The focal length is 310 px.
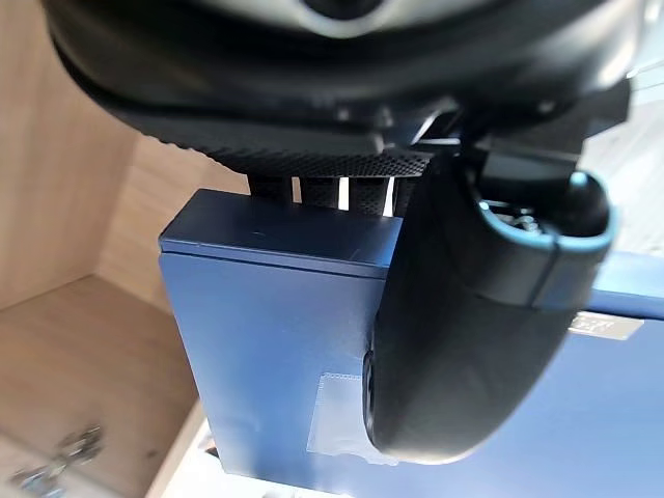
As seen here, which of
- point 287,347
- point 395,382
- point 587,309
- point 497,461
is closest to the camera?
point 395,382

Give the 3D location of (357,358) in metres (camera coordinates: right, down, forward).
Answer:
(0.005, 0.040, 0.132)

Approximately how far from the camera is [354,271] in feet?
0.321

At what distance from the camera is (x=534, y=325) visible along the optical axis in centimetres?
4.7

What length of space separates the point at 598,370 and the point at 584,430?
0.163ft

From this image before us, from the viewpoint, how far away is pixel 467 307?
49mm

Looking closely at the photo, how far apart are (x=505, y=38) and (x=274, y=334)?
0.373ft

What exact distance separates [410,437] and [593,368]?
0.094 m

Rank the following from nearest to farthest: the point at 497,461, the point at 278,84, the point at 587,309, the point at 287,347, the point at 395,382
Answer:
the point at 278,84, the point at 395,382, the point at 587,309, the point at 287,347, the point at 497,461

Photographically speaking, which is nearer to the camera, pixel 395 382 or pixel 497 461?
pixel 395 382

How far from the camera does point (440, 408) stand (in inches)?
2.50

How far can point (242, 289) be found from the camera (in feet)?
0.355

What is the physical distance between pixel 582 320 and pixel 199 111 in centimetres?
12.5

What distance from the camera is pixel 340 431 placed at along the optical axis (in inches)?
7.14

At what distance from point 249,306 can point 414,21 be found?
0.099 metres

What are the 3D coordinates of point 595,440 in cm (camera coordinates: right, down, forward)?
(12.5, 8.8, 15.4)

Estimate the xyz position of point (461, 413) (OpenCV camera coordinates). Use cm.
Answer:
(2.3, 3.0, 6.2)

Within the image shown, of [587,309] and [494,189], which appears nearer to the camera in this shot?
[494,189]

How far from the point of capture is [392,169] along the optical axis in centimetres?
7.7

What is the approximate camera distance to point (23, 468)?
351mm

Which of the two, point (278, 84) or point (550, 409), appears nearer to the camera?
point (278, 84)

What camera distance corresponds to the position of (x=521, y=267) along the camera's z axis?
1.65 inches

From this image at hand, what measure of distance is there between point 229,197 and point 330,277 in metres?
0.049
